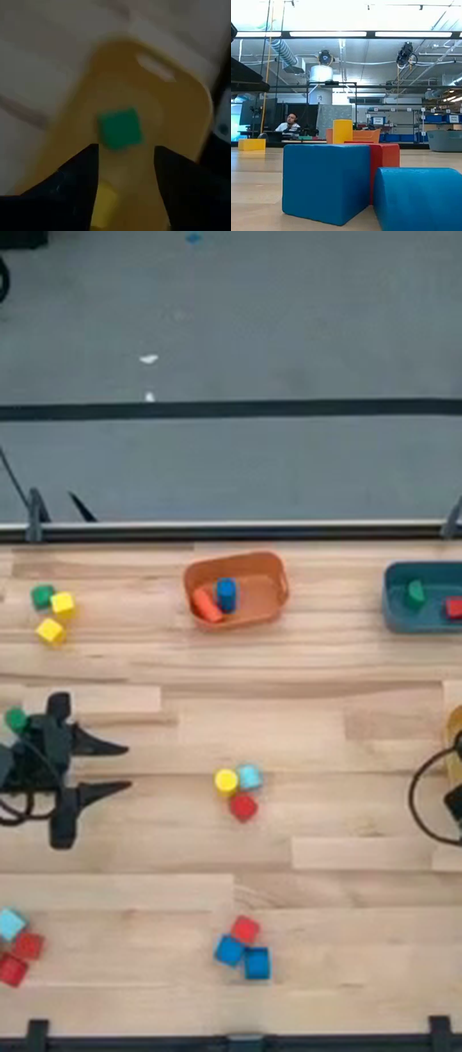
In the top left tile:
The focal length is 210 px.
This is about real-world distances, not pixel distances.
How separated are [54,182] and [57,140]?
0.120 metres

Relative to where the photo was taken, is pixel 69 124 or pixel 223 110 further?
pixel 223 110

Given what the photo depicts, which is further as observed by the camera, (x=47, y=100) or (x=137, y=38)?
(x=137, y=38)

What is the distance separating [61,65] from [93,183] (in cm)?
13.9

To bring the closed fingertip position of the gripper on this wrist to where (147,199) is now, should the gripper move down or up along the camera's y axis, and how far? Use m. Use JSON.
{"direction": "down", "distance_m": 0.052}

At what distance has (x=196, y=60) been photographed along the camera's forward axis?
231mm

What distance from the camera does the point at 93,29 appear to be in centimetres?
20.5

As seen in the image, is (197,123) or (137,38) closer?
(197,123)

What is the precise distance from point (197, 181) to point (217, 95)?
0.179 metres

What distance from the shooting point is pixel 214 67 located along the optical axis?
0.236 m

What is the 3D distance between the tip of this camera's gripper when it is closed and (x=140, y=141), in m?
0.072

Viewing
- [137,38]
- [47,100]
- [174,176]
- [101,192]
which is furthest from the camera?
[137,38]

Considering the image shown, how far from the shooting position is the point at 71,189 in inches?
2.40

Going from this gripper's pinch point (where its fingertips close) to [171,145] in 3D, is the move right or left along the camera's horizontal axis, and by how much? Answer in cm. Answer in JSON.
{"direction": "right", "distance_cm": 4.2}

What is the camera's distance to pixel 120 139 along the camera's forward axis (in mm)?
176

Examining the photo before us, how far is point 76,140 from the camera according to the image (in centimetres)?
18.6

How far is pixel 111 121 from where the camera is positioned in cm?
17.6

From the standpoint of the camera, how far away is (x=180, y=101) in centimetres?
18.3

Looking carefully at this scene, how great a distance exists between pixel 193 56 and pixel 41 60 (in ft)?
0.523

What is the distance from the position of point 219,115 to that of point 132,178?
0.344ft

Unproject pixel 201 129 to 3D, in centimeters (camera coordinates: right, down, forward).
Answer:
(6.7, 1.1, 16.6)

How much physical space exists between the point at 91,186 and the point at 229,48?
0.237 meters

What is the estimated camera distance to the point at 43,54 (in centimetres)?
19.2

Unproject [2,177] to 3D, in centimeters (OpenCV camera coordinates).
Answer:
(-9.8, 5.4, 17.6)

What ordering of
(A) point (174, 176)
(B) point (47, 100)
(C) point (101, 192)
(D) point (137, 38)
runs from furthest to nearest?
1. (D) point (137, 38)
2. (B) point (47, 100)
3. (C) point (101, 192)
4. (A) point (174, 176)

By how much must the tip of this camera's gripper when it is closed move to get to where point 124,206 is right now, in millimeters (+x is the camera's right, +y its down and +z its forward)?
(0, 56, 62)

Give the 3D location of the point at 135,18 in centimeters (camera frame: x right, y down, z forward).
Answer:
(2.0, -10.1, 21.7)
